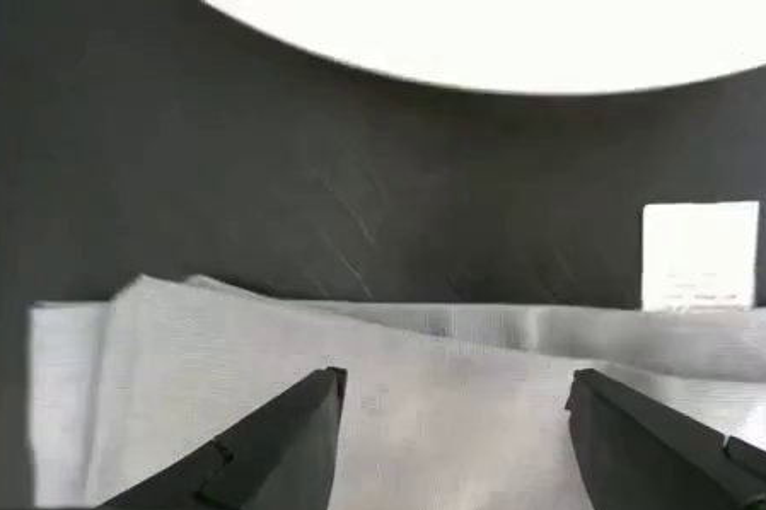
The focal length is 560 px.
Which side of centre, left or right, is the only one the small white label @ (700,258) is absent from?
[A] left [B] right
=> [A] left
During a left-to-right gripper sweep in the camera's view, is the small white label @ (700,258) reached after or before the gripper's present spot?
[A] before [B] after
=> [B] after
